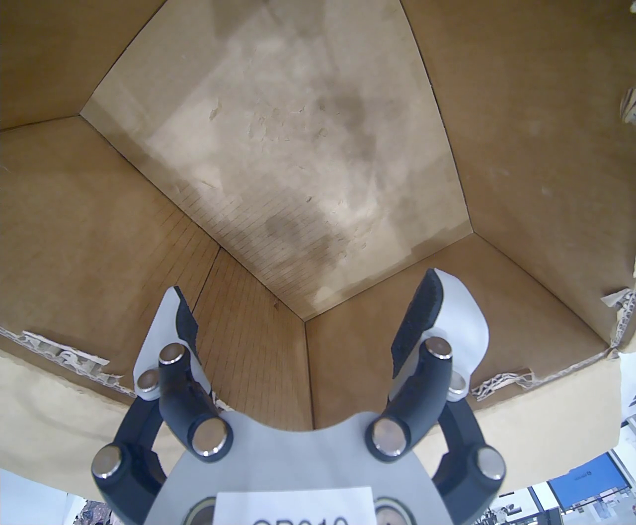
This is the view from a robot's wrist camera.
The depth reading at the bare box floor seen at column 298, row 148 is 19.2 cm.
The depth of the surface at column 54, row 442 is 11.6 cm.
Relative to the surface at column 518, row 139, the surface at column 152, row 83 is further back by 3.7 cm.
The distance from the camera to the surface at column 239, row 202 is 21.5 cm.
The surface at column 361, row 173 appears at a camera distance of 20.8 cm.
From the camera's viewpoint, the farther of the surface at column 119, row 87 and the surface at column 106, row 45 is the surface at column 119, row 87.
